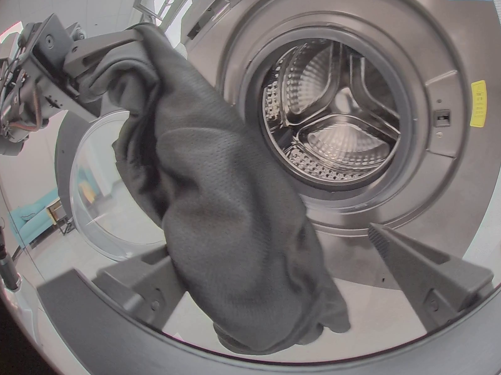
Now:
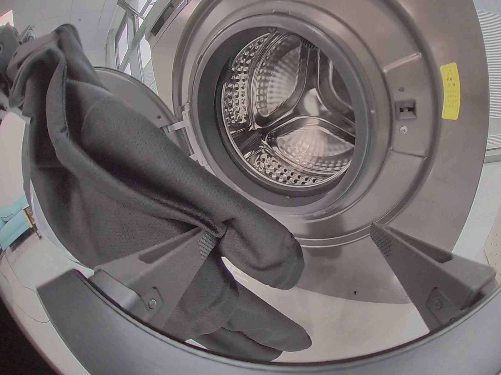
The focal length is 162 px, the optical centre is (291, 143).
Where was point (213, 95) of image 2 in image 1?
[257, 97]
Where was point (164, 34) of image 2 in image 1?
[204, 38]
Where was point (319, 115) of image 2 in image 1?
[350, 112]
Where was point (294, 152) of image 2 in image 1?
[324, 148]
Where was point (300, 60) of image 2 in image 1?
[332, 58]
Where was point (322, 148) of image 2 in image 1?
[351, 143]
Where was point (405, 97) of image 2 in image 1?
[442, 107]
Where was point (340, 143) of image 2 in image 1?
[368, 139]
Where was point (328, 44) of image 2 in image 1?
[380, 60]
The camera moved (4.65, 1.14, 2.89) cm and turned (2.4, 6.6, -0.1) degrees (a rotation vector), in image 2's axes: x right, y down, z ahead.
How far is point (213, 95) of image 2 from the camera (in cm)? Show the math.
Match in image 1: (257, 97)
Lens distortion: too large to triangulate
Depth by eye ≈ 31.2 cm
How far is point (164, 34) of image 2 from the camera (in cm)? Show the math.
Match in image 1: (204, 38)
Lens distortion: too large to triangulate
Depth by eye ≈ 25.5 cm
